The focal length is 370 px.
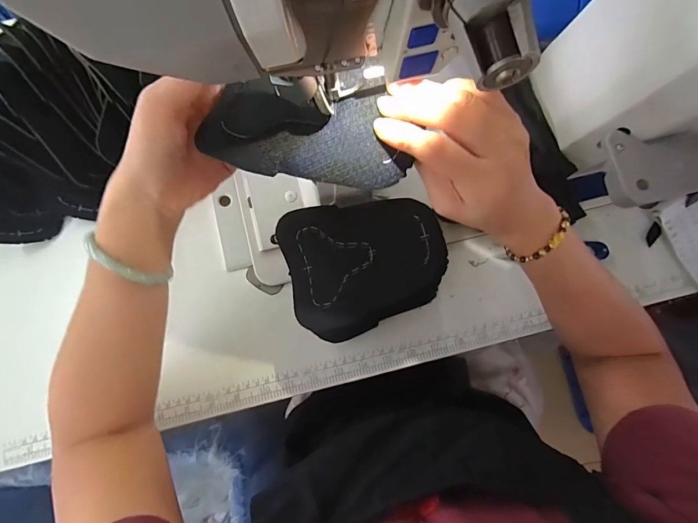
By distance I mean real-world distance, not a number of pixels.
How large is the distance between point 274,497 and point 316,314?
0.136 m

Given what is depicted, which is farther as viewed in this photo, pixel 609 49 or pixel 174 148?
pixel 609 49

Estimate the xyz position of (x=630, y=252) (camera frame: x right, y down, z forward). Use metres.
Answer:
(0.305, -0.009, 0.396)

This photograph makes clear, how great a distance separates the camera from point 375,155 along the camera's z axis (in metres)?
0.233

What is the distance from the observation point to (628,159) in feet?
1.046

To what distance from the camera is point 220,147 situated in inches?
9.16

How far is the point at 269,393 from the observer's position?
383mm

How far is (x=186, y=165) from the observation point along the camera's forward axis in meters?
0.253

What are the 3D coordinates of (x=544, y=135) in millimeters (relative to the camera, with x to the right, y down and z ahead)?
(214, -138, 402)

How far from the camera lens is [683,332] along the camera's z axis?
61.0 centimetres

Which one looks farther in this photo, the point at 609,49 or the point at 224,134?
the point at 609,49

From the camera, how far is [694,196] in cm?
38.3

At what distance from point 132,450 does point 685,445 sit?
1.339ft

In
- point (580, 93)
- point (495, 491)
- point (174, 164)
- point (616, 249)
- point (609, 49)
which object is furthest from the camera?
point (616, 249)

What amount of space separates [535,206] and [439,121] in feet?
0.348

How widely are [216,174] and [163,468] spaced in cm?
24.4

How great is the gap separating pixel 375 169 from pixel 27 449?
1.441 feet

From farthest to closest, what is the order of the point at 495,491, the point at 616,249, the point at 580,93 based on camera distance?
1. the point at 616,249
2. the point at 580,93
3. the point at 495,491

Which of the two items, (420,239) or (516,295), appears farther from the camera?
(516,295)

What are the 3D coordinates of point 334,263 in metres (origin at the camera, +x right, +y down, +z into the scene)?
(-0.013, 0.002, 0.327)

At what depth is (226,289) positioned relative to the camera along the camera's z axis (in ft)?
1.335

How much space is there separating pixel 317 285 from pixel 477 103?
187mm

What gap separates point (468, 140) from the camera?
0.207 m
